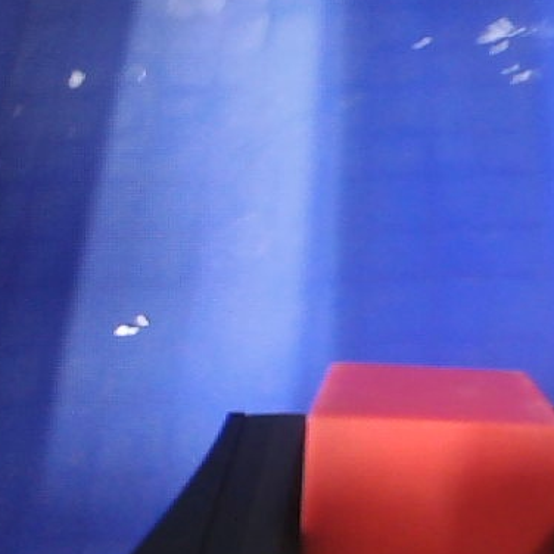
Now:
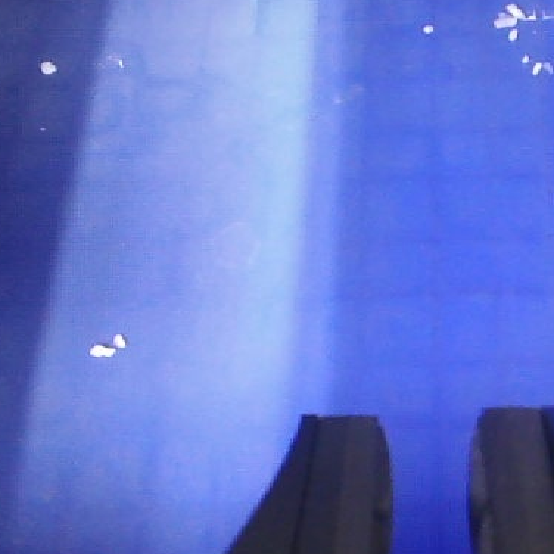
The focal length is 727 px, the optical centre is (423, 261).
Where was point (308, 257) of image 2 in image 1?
[315, 245]
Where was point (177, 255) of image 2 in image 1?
[194, 244]
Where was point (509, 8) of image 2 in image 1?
[500, 21]
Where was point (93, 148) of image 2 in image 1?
[117, 150]
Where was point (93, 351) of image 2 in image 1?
[118, 330]
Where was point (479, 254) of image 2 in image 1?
[471, 241]
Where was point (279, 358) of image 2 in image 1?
[288, 335]
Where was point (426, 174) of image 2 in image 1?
[422, 171]
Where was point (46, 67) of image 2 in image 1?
[76, 76]
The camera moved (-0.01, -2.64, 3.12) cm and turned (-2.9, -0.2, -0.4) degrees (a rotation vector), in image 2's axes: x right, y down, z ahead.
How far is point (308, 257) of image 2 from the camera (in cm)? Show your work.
In image 1: (315, 245)
Lens distortion: small
With the camera's turn undone = (315, 245) rotated by (2.9, 0.2, 0.4) degrees = (318, 207)
Disparity in y = 207 − 257 = -50 px
Pixels from centre = 207 − 261 = -54 px
Depth = (focal length × move down − pixels from centre × move ahead) / disparity = (727 × (-2.64) − (-54) × 3.12) / (-50) = (-1919.28 − (-168.48)) / (-50) = -1750.8 / (-50) = 35.0 cm
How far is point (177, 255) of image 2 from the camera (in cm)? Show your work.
In image 1: (194, 244)
Lens distortion: small
With the camera's turn undone = (194, 244) rotated by (2.9, 0.2, 0.4) degrees = (196, 206)
Disparity in y = 206 − 255 = -49 px
Pixels from centre = 206 − 261 = -55 px
Depth = (focal length × move down − pixels from centre × move ahead) / disparity = (727 × (-2.64) − (-55) × 3.12) / (-49) = (-1919.28 − (-171.6)) / (-49) = -1747.68 / (-49) = 35.7 cm
